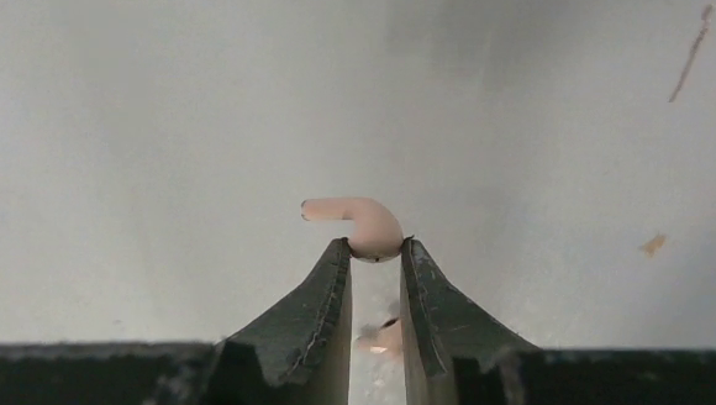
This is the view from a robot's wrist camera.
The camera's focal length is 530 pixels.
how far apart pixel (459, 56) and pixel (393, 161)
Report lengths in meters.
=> ~0.043 m.
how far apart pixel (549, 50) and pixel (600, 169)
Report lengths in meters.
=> ~0.040 m.
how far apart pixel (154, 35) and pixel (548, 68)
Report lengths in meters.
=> ~0.136 m.
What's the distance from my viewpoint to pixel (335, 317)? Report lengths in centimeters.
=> ~9.1 cm.
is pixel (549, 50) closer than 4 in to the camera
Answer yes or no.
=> No.
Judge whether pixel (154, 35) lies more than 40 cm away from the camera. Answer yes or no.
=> No.
